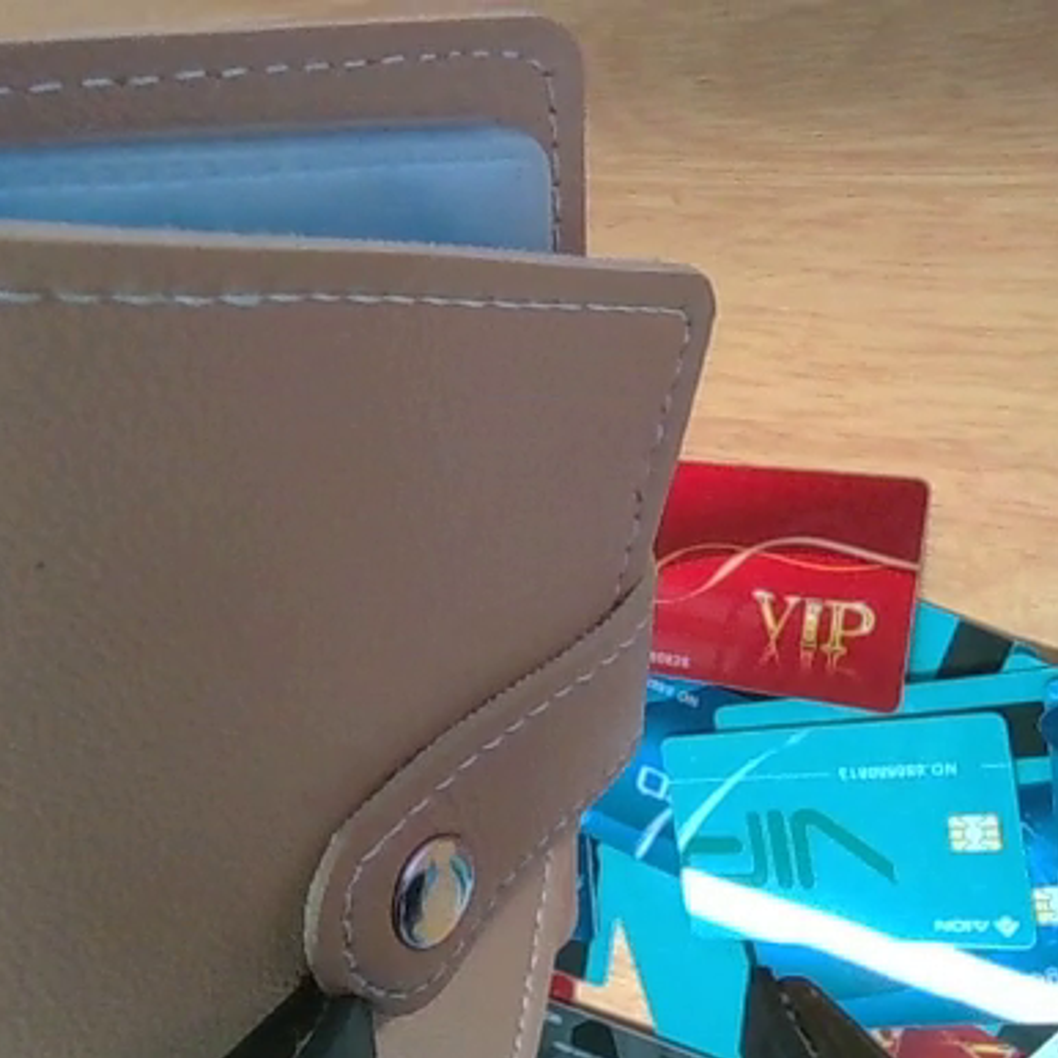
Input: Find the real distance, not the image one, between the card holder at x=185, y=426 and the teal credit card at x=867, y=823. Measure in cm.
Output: 22.0
